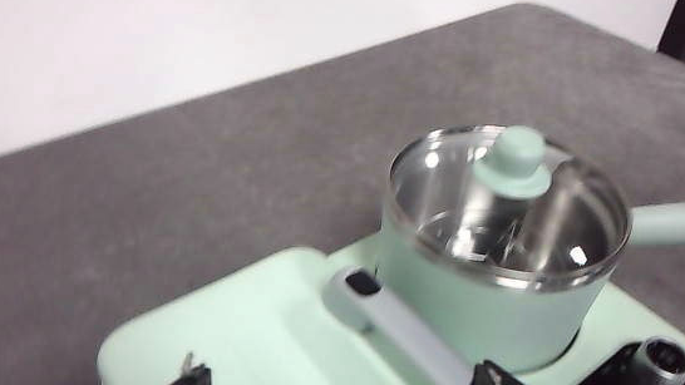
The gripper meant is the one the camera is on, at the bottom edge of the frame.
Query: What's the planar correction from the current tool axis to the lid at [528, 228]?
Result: It's 5.5 in to the right and 2.8 in down in the gripper's frame.
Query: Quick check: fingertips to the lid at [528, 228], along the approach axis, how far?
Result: Looks like 12.2 in.
